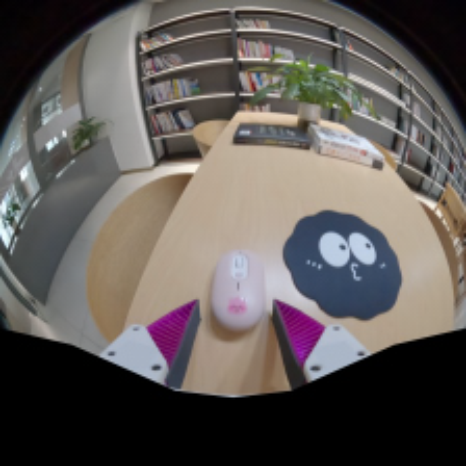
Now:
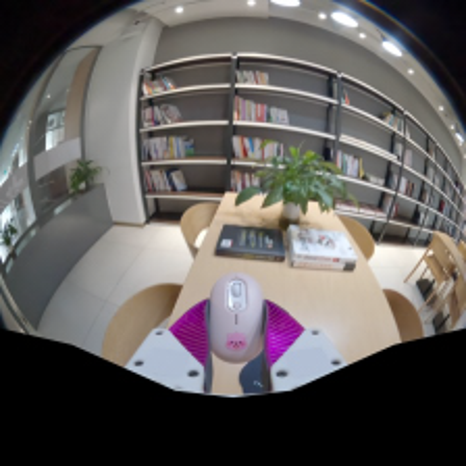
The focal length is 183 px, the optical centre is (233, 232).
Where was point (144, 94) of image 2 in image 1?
[143, 49]
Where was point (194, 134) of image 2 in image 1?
[198, 75]
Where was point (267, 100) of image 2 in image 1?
[270, 41]
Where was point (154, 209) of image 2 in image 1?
[163, 151]
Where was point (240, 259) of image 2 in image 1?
[262, 145]
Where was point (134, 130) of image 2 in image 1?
[135, 80]
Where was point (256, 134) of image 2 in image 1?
[263, 69]
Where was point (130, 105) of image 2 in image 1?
[129, 61]
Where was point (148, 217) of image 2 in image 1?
[157, 160]
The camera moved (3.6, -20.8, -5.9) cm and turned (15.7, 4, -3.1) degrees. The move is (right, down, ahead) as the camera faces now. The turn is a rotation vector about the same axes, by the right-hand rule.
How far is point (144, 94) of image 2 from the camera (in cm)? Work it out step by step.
In image 1: (143, 49)
Lens distortion: too large to triangulate
Depth by eye ≈ 149.2 cm
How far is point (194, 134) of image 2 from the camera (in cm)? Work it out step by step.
In image 1: (198, 75)
Lens distortion: too large to triangulate
Depth by eye ≈ 196.2 cm
